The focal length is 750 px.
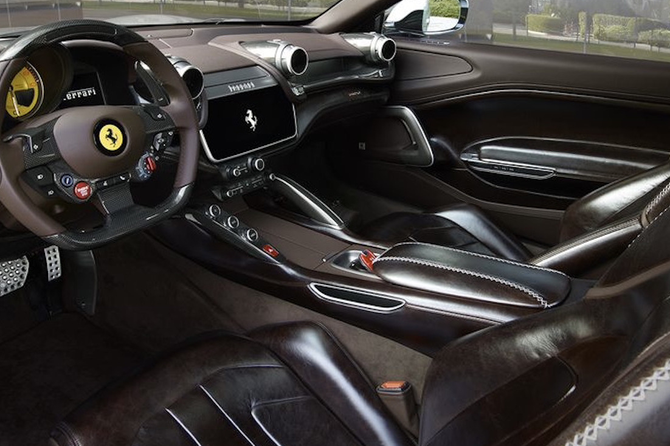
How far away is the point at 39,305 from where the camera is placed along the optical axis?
8.01ft

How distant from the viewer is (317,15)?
3.23 m

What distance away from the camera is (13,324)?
2.38 metres

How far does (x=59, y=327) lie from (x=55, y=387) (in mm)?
279

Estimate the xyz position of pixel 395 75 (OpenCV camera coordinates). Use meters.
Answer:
(0.26, -0.63, 3.21)

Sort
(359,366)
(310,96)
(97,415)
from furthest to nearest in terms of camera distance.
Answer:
(310,96) → (359,366) → (97,415)

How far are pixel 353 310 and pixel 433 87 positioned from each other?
1.52 meters

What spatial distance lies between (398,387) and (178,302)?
961mm

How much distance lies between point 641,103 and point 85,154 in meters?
1.98

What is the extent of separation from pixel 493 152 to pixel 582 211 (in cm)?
91

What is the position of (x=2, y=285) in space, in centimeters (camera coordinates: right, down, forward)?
(-98, 19, 221)

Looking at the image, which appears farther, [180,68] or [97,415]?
[180,68]

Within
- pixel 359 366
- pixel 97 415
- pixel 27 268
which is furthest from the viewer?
pixel 27 268

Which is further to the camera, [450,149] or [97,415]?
[450,149]

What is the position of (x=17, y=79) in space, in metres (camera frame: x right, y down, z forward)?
(-0.70, -0.32, 1.63)

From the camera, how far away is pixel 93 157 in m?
1.64

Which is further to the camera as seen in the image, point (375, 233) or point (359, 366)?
point (375, 233)

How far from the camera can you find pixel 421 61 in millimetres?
3153

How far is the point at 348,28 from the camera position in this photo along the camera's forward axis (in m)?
3.12

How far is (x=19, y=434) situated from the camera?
2072 mm

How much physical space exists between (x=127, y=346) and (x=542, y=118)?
1744mm

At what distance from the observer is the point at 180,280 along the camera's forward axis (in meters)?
2.36

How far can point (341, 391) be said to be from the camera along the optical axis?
5.50 feet
